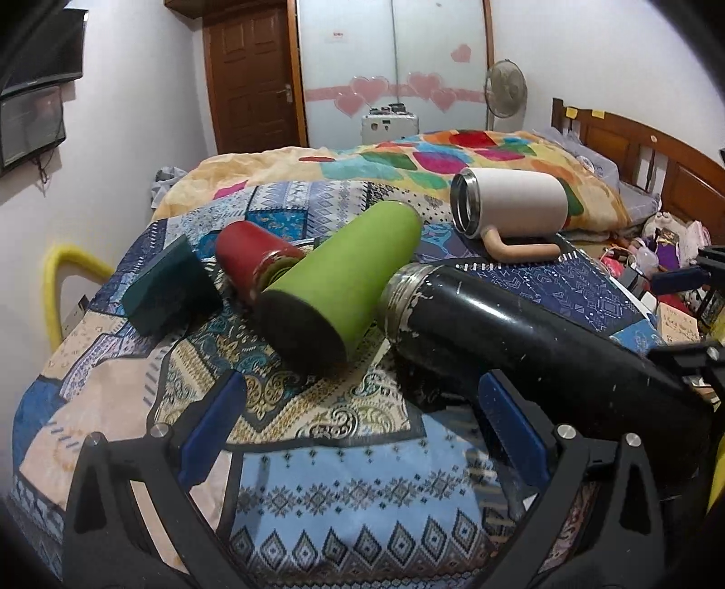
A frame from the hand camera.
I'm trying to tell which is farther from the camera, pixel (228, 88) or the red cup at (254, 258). Pixel (228, 88).
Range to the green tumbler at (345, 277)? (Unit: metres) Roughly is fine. 0.16 m.
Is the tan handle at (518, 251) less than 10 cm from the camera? No.
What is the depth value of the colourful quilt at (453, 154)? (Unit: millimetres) 765 mm.
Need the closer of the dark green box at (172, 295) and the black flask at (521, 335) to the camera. The black flask.
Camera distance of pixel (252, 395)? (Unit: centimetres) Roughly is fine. 16 cm.
